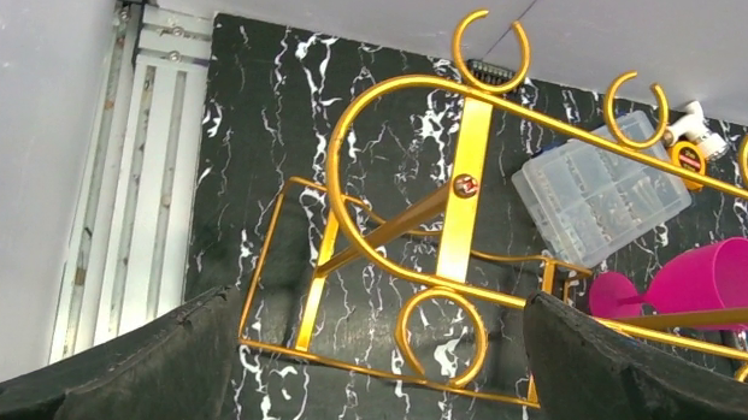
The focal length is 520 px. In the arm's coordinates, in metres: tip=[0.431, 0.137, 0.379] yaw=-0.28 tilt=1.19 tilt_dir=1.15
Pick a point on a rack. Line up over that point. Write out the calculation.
Rack: at (451, 201)
Where the gripper would land: (250, 359)
Error right in the image ≈ 0.037 m
Error up in the image ≈ 0.043 m
Image right, in the arm's axes = (cos(yaw), sin(yaw)) = (cos(-0.28), sin(-0.28)) = (0.961, -0.276)
Image up, in the arm's axes = (-sin(yaw), cos(yaw)) = (0.276, 0.961)
Move = error right * image right + error up * image up = 0.037 * (0.961, -0.276) + 0.043 * (0.276, 0.961) = (0.047, 0.031) m
New position = tip + move = (0.431, 0.137) + (0.047, 0.031) = (0.478, 0.168) m
Distance to move = sqrt(0.047^2 + 0.031^2) = 0.056 m
Already lined up (within 0.02 m)? 0.056 >= 0.02, so no
